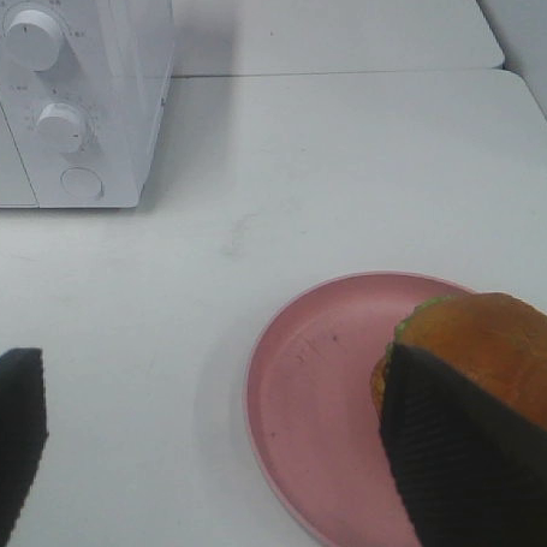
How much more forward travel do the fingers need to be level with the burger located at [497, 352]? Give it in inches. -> approximately 6.5 inches
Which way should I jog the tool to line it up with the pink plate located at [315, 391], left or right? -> right
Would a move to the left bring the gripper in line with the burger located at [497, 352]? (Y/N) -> N
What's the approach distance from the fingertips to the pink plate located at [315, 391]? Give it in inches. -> approximately 9.7 inches
